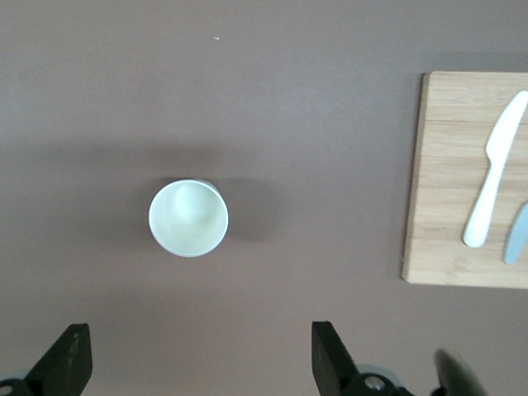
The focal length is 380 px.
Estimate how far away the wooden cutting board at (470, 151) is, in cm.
42.7
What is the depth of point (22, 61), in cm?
42.3
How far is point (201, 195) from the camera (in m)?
0.437
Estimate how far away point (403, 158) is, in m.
0.423
